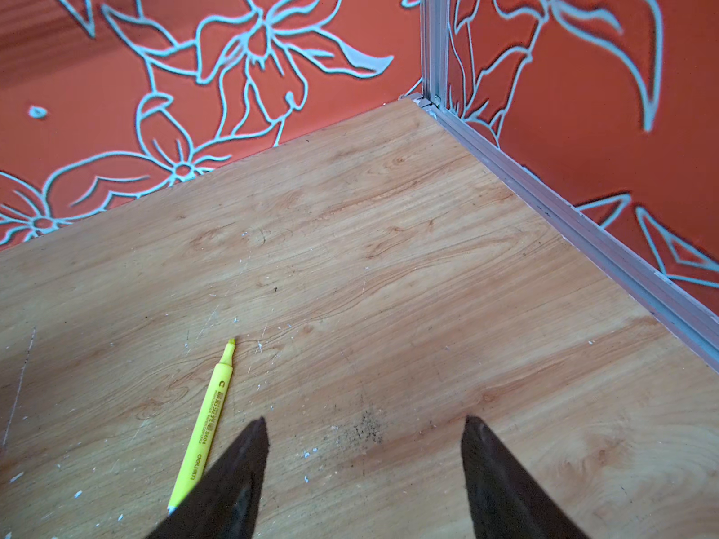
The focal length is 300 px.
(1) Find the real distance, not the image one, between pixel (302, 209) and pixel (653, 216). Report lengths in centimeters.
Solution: I get 37.6 centimeters.
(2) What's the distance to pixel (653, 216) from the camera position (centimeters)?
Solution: Maybe 28.6 centimeters.
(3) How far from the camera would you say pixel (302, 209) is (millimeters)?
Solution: Close to 391 millimeters.
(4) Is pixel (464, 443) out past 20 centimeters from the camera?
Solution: Nope
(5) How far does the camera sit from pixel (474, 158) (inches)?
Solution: Maybe 15.1 inches.
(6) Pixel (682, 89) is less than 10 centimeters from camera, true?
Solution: Nope
